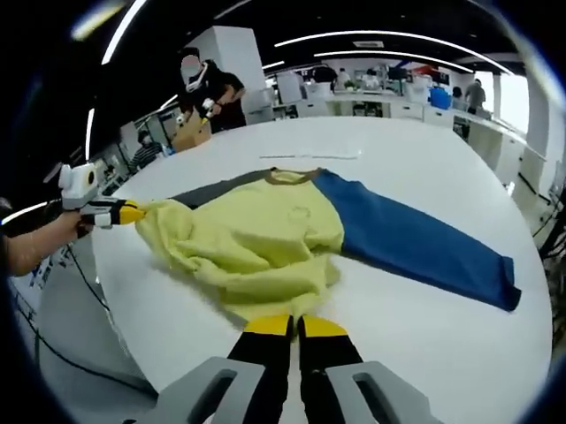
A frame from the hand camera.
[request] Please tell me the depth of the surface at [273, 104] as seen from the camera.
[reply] roughly 215.9 centimetres
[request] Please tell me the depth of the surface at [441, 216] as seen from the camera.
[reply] roughly 22.8 centimetres
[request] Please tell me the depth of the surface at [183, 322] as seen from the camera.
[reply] roughly 18.3 centimetres
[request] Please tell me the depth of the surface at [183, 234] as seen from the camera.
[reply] roughly 24.1 centimetres
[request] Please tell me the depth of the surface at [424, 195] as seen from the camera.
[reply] roughly 27.2 centimetres
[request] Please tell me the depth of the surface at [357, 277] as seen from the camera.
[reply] roughly 19.4 centimetres
